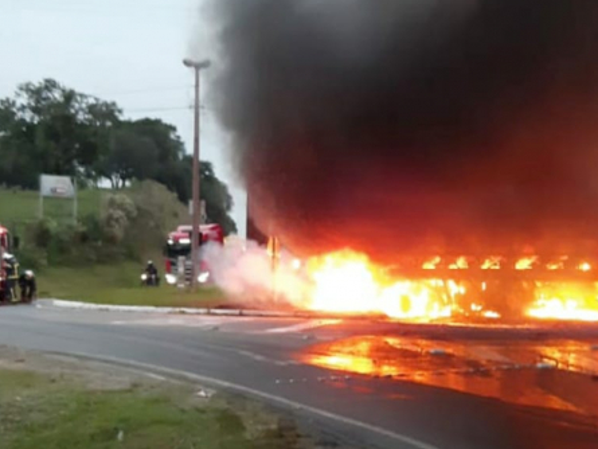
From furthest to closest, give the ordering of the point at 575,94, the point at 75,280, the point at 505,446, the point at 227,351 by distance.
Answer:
the point at 75,280
the point at 575,94
the point at 227,351
the point at 505,446

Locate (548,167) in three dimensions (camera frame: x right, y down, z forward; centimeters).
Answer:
(554, -127, 2089)

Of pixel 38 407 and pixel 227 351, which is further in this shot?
pixel 227 351

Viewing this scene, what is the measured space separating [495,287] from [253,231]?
22.8ft

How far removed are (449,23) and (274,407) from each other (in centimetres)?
1376

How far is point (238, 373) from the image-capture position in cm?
1041

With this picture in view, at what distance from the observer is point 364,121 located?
21.4 m

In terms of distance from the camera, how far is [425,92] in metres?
20.9

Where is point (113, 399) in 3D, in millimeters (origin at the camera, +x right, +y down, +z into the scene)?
(-1498, 1423, 7801)

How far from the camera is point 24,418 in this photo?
7.01m

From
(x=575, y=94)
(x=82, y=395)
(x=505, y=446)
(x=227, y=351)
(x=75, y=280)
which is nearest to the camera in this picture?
(x=505, y=446)

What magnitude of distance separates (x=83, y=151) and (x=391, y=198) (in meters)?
37.0

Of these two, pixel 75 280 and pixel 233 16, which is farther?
pixel 75 280

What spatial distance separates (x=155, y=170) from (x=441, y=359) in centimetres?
6082

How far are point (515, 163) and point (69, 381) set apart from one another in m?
14.3

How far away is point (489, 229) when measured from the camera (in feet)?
67.9

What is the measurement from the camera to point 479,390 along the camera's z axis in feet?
29.9

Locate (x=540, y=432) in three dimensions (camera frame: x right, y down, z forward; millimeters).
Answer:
(1848, 1587, 7125)

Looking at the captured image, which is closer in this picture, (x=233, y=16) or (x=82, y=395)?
(x=82, y=395)

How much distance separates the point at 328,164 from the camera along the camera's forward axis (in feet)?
71.6

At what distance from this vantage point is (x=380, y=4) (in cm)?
2004

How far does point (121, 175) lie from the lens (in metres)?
71.5

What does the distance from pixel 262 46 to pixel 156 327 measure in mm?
7130
